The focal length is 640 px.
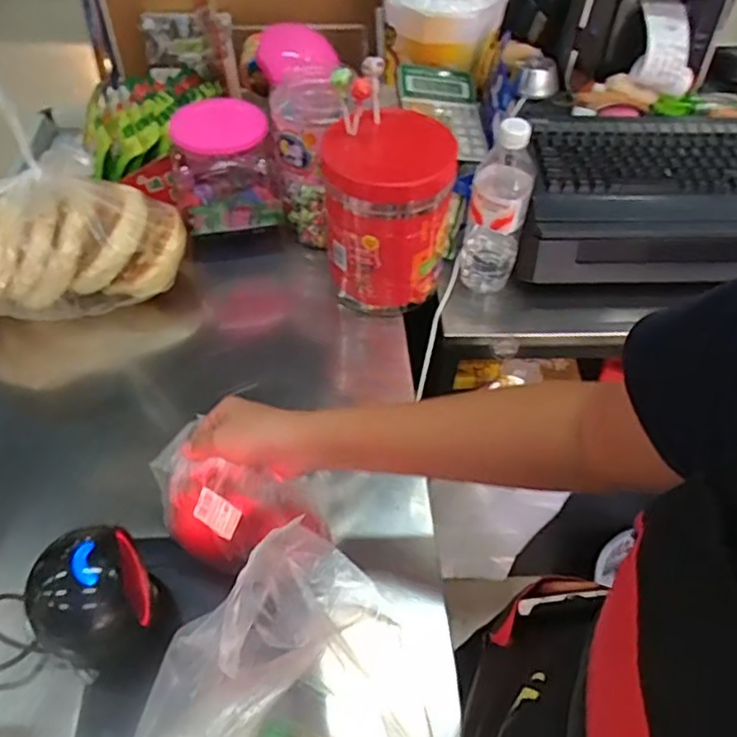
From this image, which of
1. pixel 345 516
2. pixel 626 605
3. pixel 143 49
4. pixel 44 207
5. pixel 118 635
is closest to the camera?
pixel 626 605

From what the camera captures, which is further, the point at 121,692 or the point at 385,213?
the point at 385,213

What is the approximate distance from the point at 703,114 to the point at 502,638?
757mm

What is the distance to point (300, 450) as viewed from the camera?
49.1cm

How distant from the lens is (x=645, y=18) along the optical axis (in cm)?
84.2

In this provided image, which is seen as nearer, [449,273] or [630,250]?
[630,250]

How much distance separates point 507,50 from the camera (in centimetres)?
93.5

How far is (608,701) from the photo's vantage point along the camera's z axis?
23.2cm

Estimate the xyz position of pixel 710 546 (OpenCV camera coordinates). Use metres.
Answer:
(0.110, 0.058, 0.206)

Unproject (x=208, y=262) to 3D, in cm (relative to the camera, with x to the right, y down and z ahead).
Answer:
(-22.0, -14.6, 87.8)

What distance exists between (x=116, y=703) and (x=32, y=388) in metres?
0.462

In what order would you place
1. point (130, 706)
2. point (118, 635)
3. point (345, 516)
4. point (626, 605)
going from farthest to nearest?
point (345, 516)
point (130, 706)
point (118, 635)
point (626, 605)

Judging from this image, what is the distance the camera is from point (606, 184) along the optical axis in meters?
0.787

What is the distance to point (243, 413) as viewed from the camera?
1.691 ft

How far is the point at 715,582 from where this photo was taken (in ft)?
0.665

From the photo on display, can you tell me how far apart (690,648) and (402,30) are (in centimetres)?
89.2

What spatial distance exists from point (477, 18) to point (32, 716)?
3.065ft

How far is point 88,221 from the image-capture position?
0.738 metres

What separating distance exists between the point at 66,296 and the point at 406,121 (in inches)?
17.54

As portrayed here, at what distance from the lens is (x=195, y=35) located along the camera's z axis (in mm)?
962

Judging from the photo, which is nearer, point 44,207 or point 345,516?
point 345,516

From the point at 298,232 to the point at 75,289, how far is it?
300 mm

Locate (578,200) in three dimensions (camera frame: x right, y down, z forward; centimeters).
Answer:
(25.9, -20.7, 78.5)
